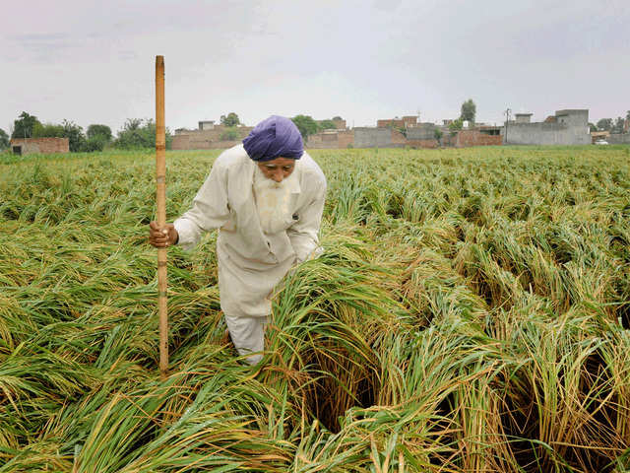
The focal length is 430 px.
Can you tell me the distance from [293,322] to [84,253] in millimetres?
2383

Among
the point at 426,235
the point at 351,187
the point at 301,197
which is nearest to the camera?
the point at 301,197

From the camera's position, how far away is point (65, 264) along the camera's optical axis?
2994 millimetres

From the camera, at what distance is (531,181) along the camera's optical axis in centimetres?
729

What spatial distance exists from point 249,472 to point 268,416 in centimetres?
30

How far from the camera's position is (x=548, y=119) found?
58.0 metres

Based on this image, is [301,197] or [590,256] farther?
[590,256]

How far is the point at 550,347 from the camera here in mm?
1800

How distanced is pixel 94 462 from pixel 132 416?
0.59ft

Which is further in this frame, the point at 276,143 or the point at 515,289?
the point at 515,289

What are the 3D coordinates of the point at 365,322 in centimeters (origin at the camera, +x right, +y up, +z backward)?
(24, -40, -202)

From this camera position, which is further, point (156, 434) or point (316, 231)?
point (316, 231)

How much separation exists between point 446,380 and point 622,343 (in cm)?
82

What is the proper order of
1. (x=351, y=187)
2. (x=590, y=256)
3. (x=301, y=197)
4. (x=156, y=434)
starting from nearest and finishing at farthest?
(x=156, y=434), (x=301, y=197), (x=590, y=256), (x=351, y=187)

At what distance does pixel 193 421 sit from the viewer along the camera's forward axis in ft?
4.41

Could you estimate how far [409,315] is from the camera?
219 cm

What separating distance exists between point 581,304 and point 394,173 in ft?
19.1

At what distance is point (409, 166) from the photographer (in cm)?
1038

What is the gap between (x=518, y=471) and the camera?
4.97 feet

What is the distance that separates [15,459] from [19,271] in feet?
6.36

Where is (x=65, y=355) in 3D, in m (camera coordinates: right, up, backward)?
(-1.14, -0.54, -1.99)

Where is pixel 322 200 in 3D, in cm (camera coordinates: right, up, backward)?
(4, 18, -217)

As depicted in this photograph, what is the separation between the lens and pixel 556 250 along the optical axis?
3.65 meters
